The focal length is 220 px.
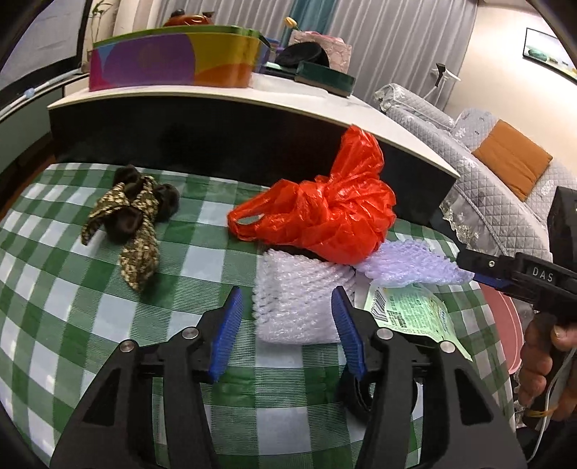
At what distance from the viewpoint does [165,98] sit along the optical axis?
16.3 cm

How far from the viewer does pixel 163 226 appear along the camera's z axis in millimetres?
176

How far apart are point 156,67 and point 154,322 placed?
0.257 m

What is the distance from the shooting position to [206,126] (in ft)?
0.623

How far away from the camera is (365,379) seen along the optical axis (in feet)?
0.206

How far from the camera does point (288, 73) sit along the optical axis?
46.5cm

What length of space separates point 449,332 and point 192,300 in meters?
0.214

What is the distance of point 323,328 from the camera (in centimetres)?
12.3

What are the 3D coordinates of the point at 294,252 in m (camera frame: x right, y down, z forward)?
(0.005, 0.013, 0.171)

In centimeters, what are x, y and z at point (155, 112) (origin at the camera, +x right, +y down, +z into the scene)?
(-13.7, -12.6, 17.1)

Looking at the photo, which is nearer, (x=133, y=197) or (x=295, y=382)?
(x=295, y=382)

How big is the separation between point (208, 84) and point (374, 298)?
25.7 cm

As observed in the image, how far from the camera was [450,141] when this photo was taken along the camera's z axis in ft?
2.724

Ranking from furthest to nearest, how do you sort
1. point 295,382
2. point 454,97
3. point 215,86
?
1. point 454,97
2. point 215,86
3. point 295,382

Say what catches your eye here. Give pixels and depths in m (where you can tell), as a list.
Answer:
- red plastic bag (325,213): 0.142 m
- brown patterned hair tie (133,217)
- white coffee table (252,97): 0.180 m
- grey sofa (481,187)
- green wrapper (411,314): 0.138 m
- colourful tin (173,61): 0.161 m

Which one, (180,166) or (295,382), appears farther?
(180,166)

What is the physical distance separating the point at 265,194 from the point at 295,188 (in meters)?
0.028

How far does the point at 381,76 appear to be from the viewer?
1.529 meters
